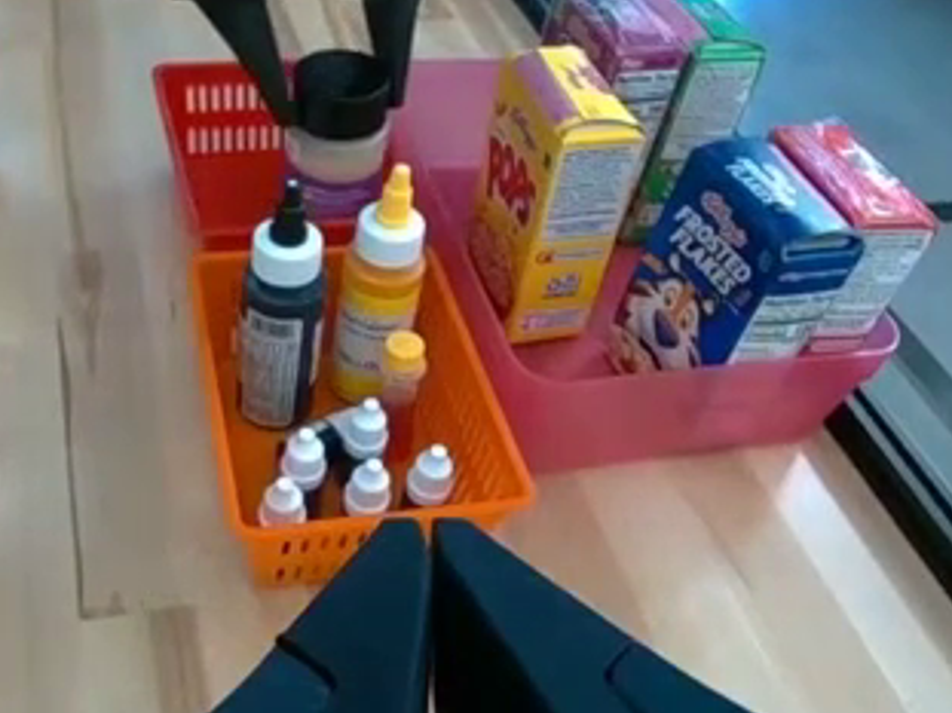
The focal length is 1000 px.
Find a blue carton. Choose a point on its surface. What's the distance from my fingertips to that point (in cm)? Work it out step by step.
Where the fingertips would meet: at (446, 573), depth ≈ 10.9 cm
Blue carton: at (748, 258), depth ≈ 39.4 cm
Ahead = object depth - fingertip depth = 39.4 - 10.9 = 28.5 cm
Right of the fingertips ≈ 14.8 cm
Down from the fingertips ≈ -7.6 cm
Straight-line distance = √(ahead² + right² + down²) = √(28.5² + 14.8² + (-7.6)²) = 33.0 cm
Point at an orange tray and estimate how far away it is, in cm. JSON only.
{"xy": [301, 555], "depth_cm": 37.2}
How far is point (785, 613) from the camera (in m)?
0.412
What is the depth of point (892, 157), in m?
2.366
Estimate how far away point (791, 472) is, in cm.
46.6
